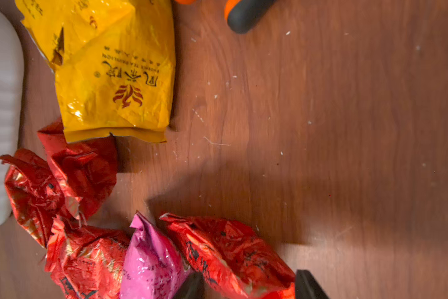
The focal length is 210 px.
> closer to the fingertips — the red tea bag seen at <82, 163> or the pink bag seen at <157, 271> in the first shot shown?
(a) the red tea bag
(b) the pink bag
b
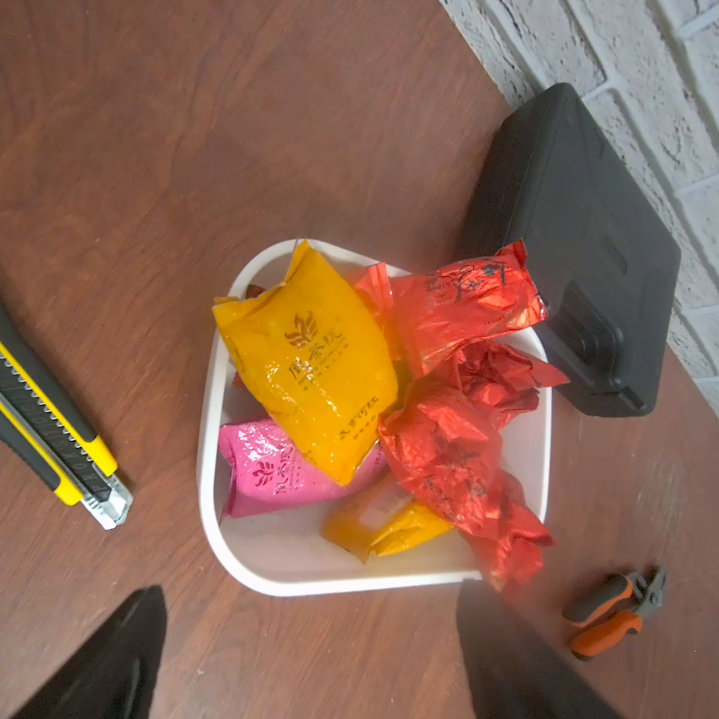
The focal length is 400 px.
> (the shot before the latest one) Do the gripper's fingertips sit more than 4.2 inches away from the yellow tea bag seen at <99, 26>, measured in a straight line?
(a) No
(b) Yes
b
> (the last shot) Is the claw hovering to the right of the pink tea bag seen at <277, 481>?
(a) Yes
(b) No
a
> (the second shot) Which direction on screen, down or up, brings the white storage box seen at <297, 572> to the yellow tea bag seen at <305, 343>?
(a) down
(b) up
b
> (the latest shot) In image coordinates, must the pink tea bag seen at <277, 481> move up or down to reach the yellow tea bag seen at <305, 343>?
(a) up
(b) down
a
